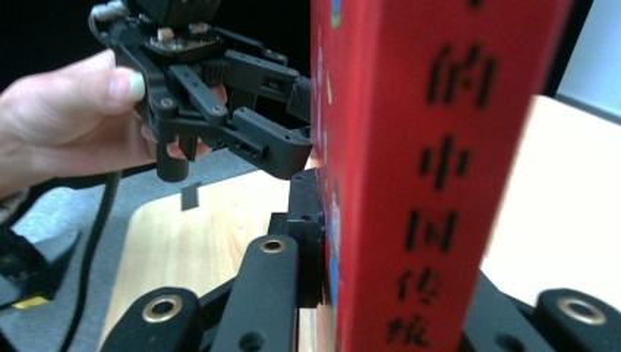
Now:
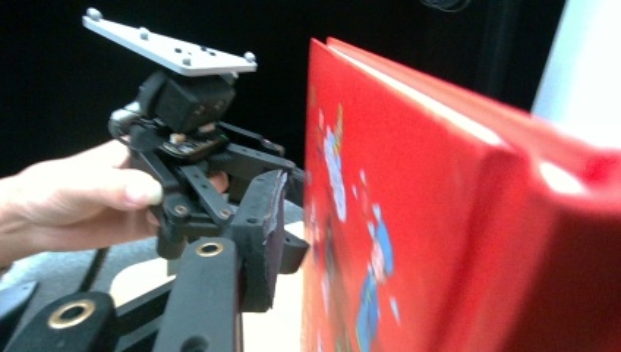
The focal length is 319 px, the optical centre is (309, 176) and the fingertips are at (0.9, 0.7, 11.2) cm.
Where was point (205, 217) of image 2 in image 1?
[196, 115]
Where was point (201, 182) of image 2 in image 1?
[192, 81]
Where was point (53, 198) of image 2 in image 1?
[37, 107]
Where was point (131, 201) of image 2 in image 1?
[113, 99]
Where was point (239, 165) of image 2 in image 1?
[237, 72]
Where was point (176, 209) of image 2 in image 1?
[162, 102]
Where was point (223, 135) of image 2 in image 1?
[218, 38]
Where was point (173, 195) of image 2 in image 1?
[158, 89]
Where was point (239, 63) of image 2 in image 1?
out of view
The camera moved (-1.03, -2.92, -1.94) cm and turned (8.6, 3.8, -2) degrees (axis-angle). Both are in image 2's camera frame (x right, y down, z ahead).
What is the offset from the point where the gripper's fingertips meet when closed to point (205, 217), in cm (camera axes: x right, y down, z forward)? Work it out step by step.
In image 1: (196, 115)
Lens distortion: small
With the camera's turn undone = (196, 115) rotated by (-8.6, -3.8, 2) degrees = (175, 158)
Shift in y = 158 - 217 = -59 px
Pixels from centre = 158 - 176 = -18 px
Depth = (focal length * move down - pixels from centre * move ahead) / shift = (319 * (-2.92) - (-18) * (-1.94)) / (-59) = (-931.48 - 34.92) / (-59) = -966.4 / (-59) = 16.4 cm
Right of the camera = (x - centre x) * depth / focal length = (205 - 309) * 16.4 / 319 = -5.3 cm
Down from the camera = (y - centre y) * depth / focal length = (217 - 176) * 16.4 / 319 = 2.1 cm
From the fingertips = (right, down, depth) - fingertips = (-5.3, 2.1, 16.4) - (0.9, 0.7, 11.2) = (-6.2, 1.4, 5.2) cm
If I closed now, would that point be between the fingertips? no
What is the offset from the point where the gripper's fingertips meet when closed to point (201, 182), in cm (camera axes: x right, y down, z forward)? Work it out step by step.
In image 1: (192, 81)
Lens distortion: small
With the camera's turn undone = (192, 81) rotated by (-8.6, -3.8, 2) degrees = (174, 125)
Shift in y = 125 - 182 = -57 px
Pixels from centre = 125 - 176 = -51 px
Depth = (focal length * move down - pixels from centre * move ahead) / shift = (319 * (-2.92) - (-51) * (-1.94)) / (-57) = (-931.48 - 98.94) / (-57) = -1030.42 / (-57) = 18.1 cm
Right of the camera = (x - centre x) * depth / focal length = (201 - 309) * 18.1 / 319 = -6.1 cm
Down from the camera = (y - centre y) * depth / focal length = (182 - 176) * 18.1 / 319 = 0.3 cm
From the fingertips = (right, down, depth) - fingertips = (-6.1, 0.3, 18.1) - (0.9, 0.7, 11.2) = (-7.0, -0.4, 6.9) cm
If I closed now, would that point be between the fingertips? no
